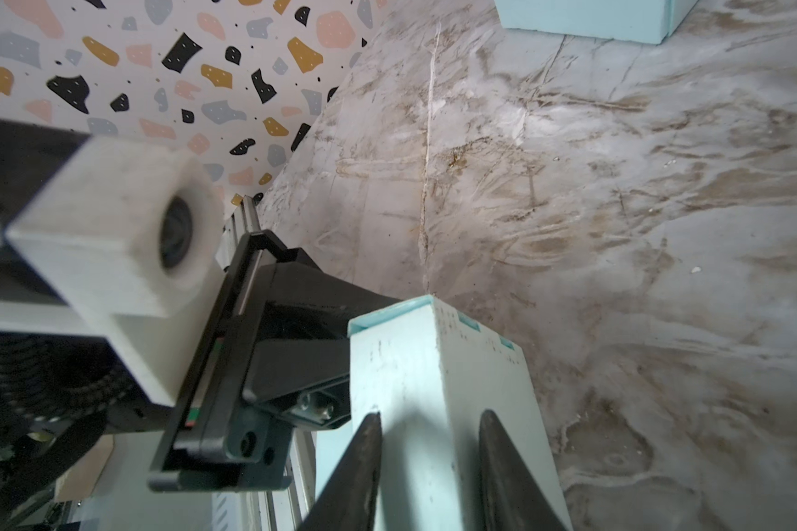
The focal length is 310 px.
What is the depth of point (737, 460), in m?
0.120
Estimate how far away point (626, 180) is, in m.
0.181
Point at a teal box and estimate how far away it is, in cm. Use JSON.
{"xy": [613, 9], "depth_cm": 20.2}
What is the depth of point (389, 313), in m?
0.115
